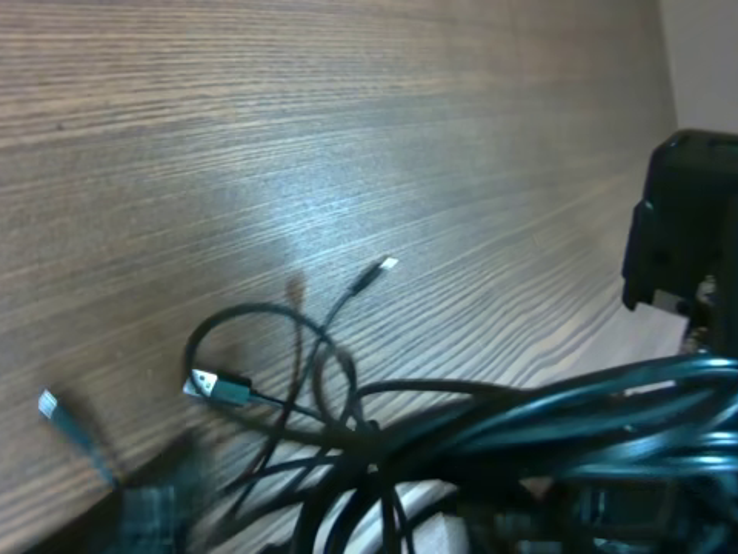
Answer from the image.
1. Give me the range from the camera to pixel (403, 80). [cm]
About 33.7 cm.
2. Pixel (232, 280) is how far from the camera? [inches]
Close to 9.4 in.
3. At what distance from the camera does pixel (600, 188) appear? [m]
0.566 m.
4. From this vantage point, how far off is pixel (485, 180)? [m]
Around 0.402 m.
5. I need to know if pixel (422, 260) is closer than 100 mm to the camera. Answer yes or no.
no
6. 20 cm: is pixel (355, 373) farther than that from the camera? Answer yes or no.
yes
